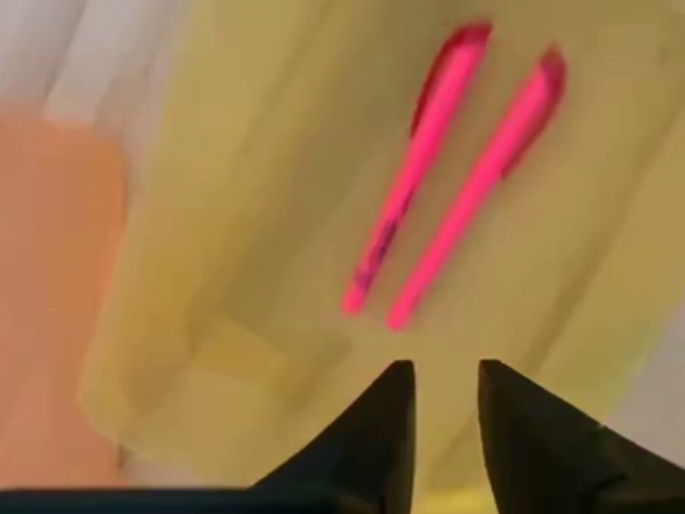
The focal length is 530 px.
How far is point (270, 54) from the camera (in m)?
0.227
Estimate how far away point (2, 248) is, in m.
0.263
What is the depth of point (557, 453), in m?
0.066
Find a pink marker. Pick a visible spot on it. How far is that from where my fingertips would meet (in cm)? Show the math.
Where the fingertips would meet: at (450, 388), depth ~ 11.0 cm
Pink marker: at (533, 107), depth ~ 21.7 cm
Forward = object depth - fingertip depth = 21.7 - 11.0 = 10.7 cm
Right of the fingertips ~ 4.4 cm
Down from the fingertips ~ -9.8 cm
Total distance = sqrt(forward**2 + right**2 + down**2) = sqrt(10.7**2 + 4.4**2 + (-9.8)**2) = 15.2 cm
